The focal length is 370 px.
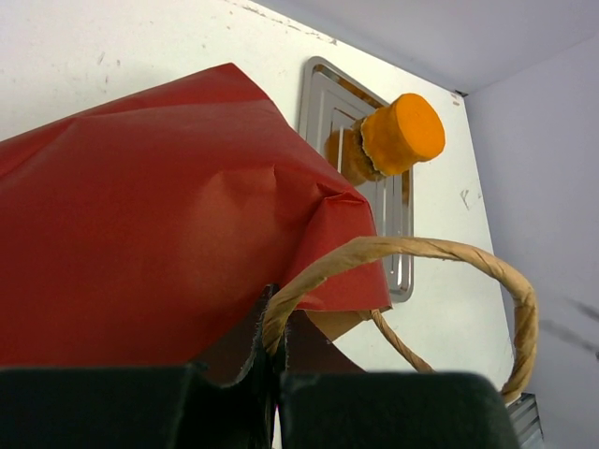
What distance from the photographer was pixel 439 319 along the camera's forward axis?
646 millimetres

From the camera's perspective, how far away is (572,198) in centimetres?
75.3

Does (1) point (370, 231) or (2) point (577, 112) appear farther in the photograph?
(2) point (577, 112)

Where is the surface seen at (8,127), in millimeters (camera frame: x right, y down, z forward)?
(-248, -83, 301)

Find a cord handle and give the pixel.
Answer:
(426, 251)

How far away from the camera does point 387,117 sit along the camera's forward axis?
0.552 meters

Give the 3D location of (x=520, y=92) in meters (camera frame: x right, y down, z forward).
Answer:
(0.496, -0.312, 0.832)

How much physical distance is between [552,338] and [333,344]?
35.10 inches

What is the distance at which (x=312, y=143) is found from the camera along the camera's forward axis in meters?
0.522

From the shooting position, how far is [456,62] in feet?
2.514

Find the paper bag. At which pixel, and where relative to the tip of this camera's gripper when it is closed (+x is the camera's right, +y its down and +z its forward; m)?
(139,215), offset (-0.066, -0.030, 0.014)

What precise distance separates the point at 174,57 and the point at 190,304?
362mm

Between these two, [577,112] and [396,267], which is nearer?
[396,267]

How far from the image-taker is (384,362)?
0.243ft

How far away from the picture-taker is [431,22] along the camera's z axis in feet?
2.086

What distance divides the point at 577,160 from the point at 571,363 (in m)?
0.422

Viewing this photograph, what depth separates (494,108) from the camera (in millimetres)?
877

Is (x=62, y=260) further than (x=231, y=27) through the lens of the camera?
No

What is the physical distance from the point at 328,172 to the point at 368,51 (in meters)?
0.591
